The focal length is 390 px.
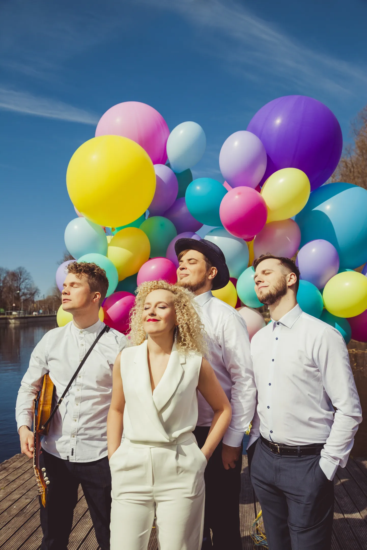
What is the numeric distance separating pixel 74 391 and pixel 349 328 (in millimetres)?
2704

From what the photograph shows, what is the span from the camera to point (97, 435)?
2.06m

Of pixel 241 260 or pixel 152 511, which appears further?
pixel 241 260

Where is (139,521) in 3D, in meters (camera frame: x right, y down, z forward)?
(-0.18, 1.00, 1.57)

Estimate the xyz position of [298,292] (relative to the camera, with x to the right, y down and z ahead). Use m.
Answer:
(1.00, 0.15, 3.41)

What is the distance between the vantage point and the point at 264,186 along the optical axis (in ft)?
11.9

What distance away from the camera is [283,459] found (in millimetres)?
1847

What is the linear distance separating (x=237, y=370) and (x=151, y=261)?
165cm

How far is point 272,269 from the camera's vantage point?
6.68 feet

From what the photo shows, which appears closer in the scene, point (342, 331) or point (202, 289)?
point (202, 289)

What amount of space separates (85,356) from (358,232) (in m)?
2.67

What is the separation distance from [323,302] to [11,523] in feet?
10.2

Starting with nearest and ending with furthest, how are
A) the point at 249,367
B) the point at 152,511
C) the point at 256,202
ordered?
the point at 152,511, the point at 249,367, the point at 256,202

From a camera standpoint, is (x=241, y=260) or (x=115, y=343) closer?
(x=115, y=343)

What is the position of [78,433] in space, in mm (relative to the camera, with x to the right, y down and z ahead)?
(-554, 839, 2055)

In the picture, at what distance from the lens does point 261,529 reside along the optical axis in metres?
2.93

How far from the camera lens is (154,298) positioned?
184 cm

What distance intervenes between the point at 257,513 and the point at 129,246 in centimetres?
250

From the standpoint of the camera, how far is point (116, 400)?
1.85 metres

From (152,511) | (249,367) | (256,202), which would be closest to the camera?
(152,511)

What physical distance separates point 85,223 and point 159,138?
1.19 m

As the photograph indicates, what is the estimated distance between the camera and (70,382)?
211cm

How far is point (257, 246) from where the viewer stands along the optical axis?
3738 mm
